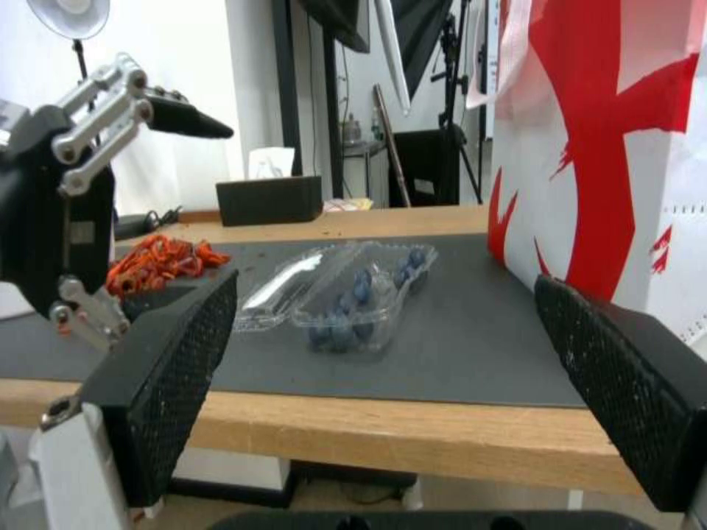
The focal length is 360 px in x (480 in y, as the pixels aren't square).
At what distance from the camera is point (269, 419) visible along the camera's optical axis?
0.816ft

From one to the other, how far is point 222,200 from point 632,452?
2.779ft

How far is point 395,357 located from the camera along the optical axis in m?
0.300

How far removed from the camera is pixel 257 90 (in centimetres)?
97.8

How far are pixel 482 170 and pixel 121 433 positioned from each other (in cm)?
292.2

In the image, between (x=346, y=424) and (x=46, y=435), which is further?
(x=346, y=424)

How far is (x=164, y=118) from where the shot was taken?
215mm

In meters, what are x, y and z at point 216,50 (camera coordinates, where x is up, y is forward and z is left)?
(0.397, 0.864, 0.340)

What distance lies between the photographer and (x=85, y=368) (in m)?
0.330

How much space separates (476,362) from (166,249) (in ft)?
1.553

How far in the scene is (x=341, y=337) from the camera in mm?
313

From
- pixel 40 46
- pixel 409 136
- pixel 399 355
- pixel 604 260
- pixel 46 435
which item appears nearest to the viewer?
pixel 46 435

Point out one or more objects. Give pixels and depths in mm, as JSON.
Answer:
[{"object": "bag", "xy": [589, 147], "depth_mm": 253}]

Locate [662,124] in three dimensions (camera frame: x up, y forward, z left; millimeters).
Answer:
(60, 199, -174)

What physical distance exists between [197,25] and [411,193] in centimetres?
211.7

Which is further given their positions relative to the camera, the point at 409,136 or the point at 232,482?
the point at 409,136

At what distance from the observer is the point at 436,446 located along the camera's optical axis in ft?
0.710

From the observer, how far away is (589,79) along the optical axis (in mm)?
248
